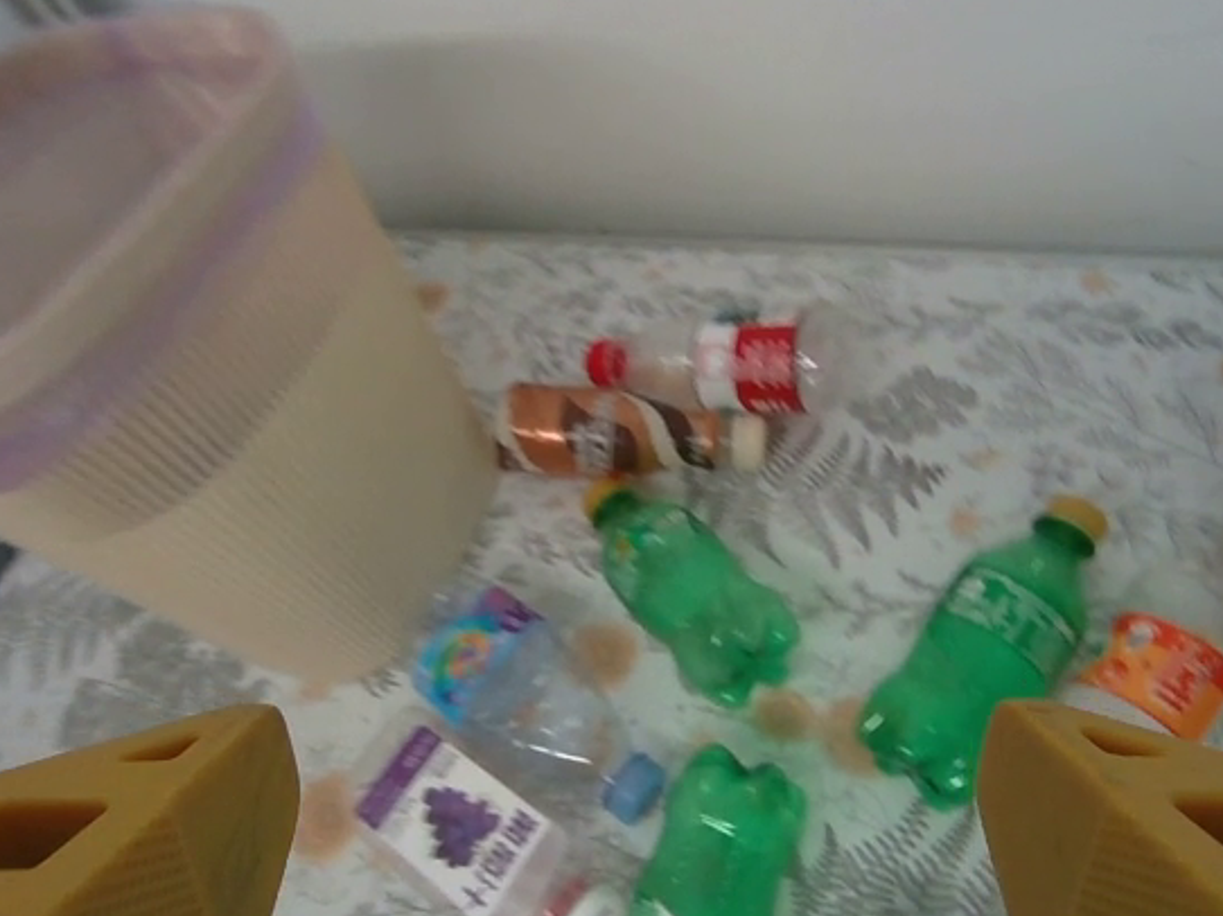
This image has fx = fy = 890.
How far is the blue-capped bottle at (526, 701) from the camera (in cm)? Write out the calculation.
Physical size ≈ 14.9 cm
Endpoints: (439, 614), (641, 816)
Size in pixels = sqrt((641 - 439)^2 + (816 - 614)^2) = 286 px
Distance = focal length * physical size / size in pixels = 890 * 14.9 / 286 = 46.4 cm
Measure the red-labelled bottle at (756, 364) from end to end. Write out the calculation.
Physical size ≈ 16.8 cm
Endpoints: (596, 383), (852, 353)
Size in pixels = sqrt((852 - 596)^2 + (383 - 353)^2) = 258 px
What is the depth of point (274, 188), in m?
0.365
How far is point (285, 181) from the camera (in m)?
0.371
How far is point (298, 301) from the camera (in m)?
0.389
